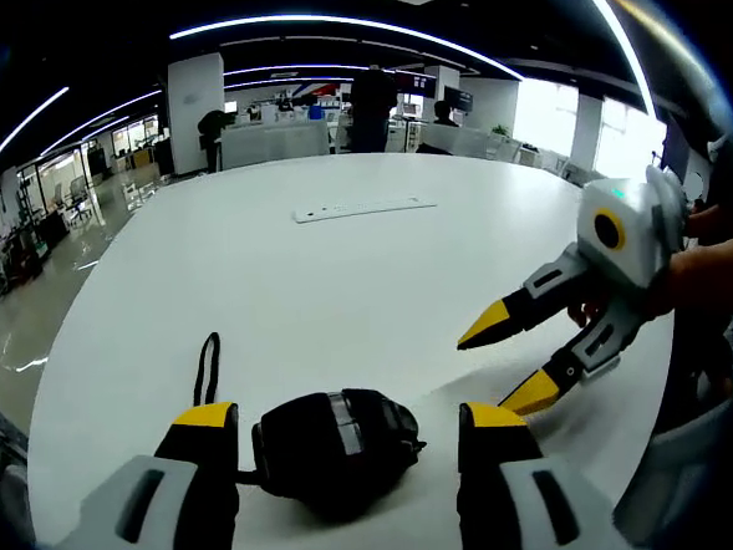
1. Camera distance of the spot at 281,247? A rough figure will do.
The depth of the spot at 281,247 is 0.4 m.
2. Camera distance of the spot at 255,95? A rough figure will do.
The depth of the spot at 255,95 is 4.6 m.
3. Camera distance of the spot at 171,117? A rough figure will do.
The depth of the spot at 171,117 is 3.2 m.
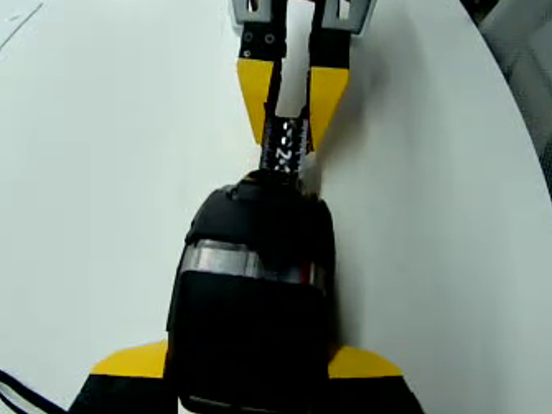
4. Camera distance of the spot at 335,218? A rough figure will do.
The depth of the spot at 335,218 is 0.2 m.
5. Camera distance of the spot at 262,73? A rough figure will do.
The depth of the spot at 262,73 is 0.2 m.
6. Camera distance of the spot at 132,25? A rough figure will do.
The depth of the spot at 132,25 is 0.3 m.
